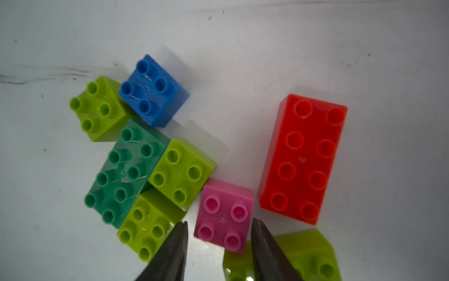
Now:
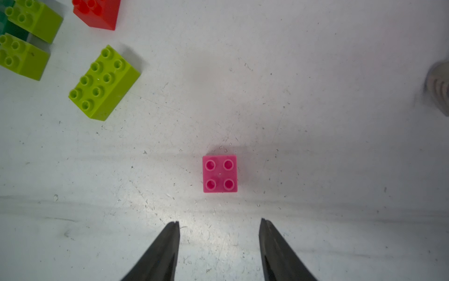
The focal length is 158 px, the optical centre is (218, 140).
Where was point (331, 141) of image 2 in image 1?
out of view
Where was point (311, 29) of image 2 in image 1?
out of view
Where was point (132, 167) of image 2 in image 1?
out of view
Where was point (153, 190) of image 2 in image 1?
out of view
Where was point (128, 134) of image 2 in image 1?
out of view
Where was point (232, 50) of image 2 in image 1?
out of view
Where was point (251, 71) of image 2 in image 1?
out of view
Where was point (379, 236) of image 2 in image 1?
out of view
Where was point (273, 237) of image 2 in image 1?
on the gripper
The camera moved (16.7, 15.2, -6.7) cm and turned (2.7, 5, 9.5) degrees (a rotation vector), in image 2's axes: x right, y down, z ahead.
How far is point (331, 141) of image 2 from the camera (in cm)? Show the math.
Same point in image 1: out of view, so can't triangulate
Estimated depth ≈ 15.9 cm
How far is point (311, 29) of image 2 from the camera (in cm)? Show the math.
Same point in image 1: out of view, so can't triangulate
Estimated depth ≈ 16.5 cm
